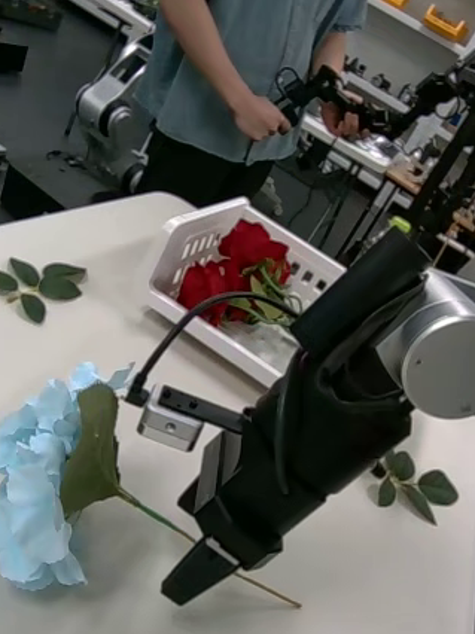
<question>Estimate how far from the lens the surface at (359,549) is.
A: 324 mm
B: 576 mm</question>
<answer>B</answer>
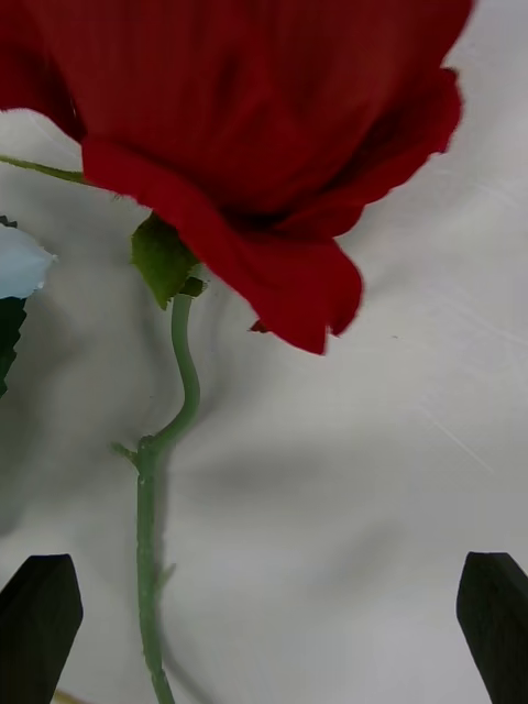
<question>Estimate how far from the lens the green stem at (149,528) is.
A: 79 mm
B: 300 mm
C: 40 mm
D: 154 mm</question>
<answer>D</answer>
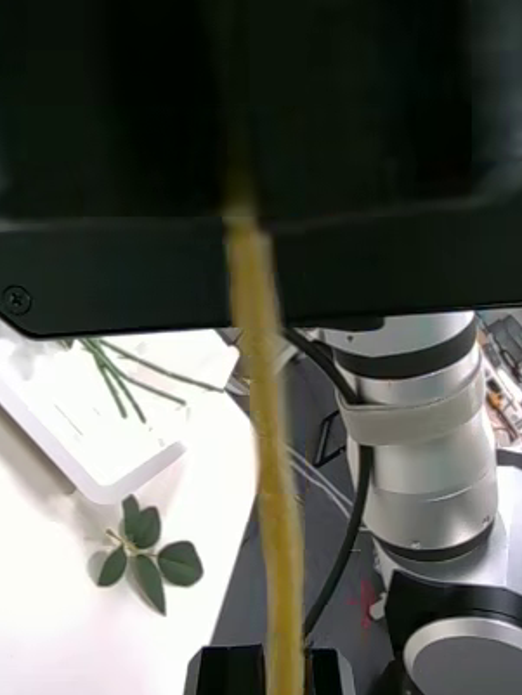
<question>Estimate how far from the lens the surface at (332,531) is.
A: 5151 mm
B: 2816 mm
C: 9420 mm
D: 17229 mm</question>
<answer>B</answer>
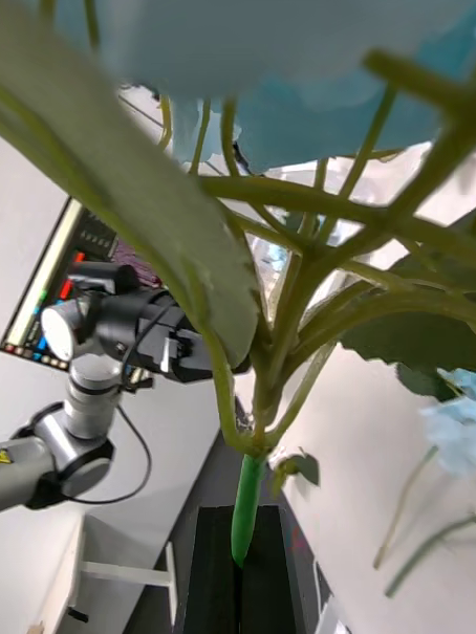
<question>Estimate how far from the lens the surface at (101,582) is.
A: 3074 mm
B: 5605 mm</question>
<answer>A</answer>
